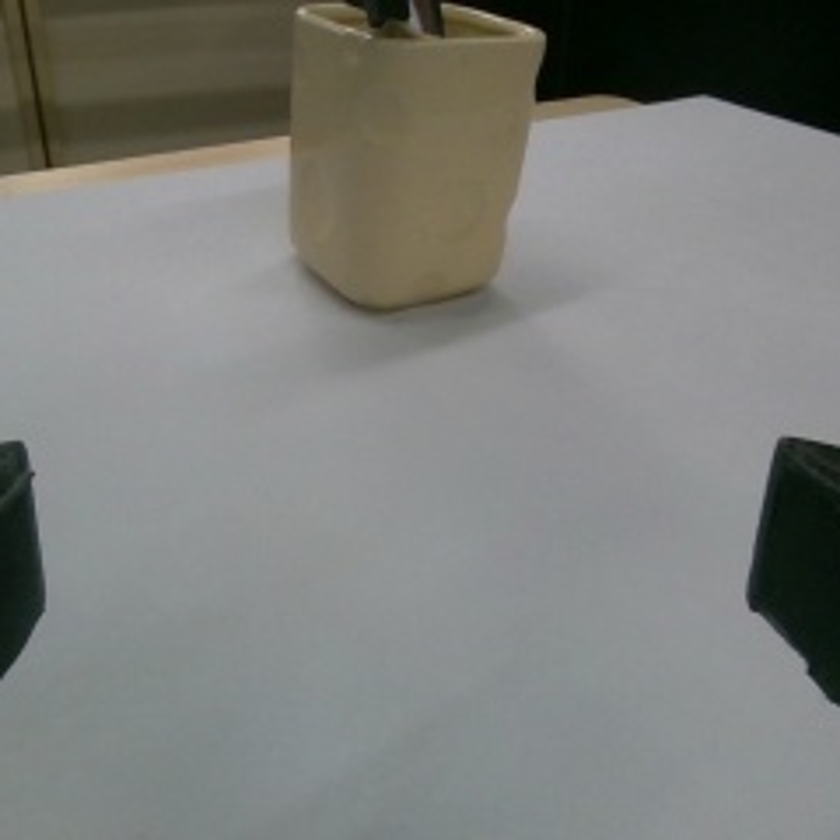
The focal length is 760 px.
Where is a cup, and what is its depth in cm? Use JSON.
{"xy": [411, 103], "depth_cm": 27.1}
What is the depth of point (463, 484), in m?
0.243
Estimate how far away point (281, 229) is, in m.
0.395
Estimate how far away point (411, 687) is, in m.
0.184
